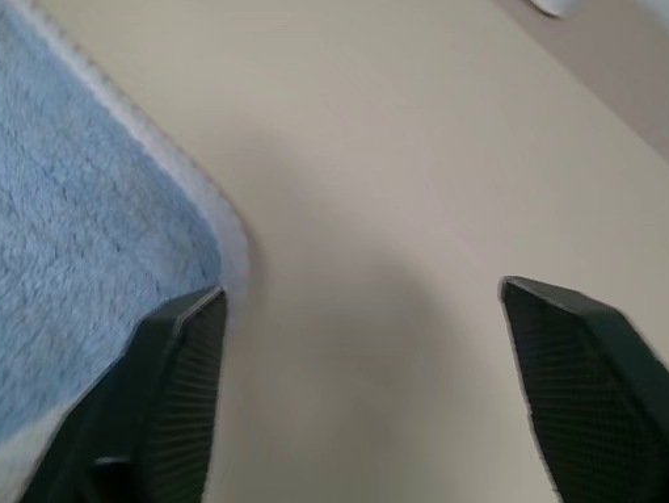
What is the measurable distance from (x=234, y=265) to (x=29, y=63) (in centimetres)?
8.6

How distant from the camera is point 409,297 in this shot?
158mm

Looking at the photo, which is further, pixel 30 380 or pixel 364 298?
pixel 364 298

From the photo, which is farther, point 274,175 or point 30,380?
point 274,175

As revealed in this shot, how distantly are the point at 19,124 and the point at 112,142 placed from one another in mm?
24

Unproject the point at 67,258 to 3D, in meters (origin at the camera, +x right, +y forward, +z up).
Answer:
(-0.066, 0.124, -0.002)

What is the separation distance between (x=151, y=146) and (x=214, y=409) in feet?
0.31

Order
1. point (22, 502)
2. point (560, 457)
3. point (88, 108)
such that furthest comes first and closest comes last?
point (88, 108), point (560, 457), point (22, 502)

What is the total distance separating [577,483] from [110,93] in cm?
15.5

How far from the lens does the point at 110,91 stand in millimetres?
157

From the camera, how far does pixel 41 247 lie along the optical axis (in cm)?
12.3

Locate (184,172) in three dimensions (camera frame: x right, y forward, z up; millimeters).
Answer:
(-44, 152, 23)

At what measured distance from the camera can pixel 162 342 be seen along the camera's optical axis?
7.0 centimetres

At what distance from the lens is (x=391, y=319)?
0.491 feet

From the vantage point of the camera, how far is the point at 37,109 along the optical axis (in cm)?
14.2

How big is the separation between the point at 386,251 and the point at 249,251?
4.5 centimetres

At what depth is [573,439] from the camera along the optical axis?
0.244 ft

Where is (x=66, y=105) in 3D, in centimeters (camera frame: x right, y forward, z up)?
(-7.8, 14.7, 4.2)

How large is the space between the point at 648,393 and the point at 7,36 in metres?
0.18

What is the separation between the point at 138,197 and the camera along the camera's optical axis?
0.14 metres

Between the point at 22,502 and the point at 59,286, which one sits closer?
the point at 22,502

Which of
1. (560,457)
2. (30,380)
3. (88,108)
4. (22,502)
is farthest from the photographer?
(88,108)

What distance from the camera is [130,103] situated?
0.517 ft
